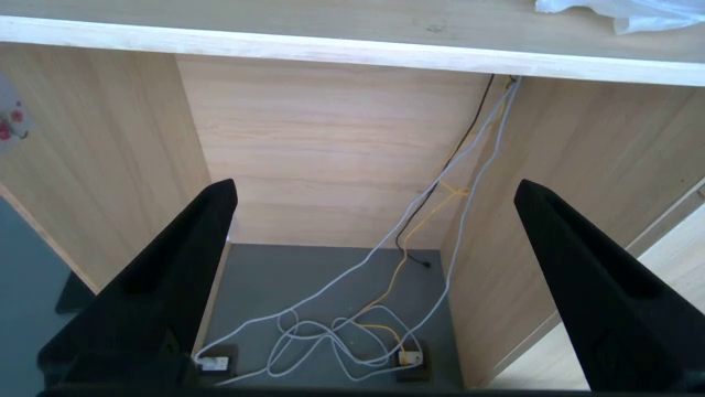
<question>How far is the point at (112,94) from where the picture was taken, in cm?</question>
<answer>59.7 centimeters, roughly.</answer>
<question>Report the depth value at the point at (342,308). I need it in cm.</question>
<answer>I'd say 116.3 centimeters.</answer>
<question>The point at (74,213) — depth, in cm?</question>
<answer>It's 52.0 centimeters away.</answer>
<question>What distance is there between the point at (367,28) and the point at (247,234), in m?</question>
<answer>Best guess: 1.074 meters.</answer>
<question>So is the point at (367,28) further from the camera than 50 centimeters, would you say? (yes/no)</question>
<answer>no</answer>
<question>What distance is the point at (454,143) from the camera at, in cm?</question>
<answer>That's 97.3 centimeters.</answer>
